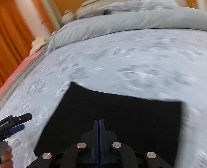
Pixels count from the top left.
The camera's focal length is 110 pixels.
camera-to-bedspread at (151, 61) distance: 387 mm.
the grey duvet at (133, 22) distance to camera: 739 mm.
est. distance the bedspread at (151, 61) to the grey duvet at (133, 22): 529 mm.
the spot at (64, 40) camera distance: 1080 mm.
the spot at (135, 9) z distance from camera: 1006 mm.
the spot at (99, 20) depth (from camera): 918 mm.
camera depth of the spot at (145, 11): 705 mm.
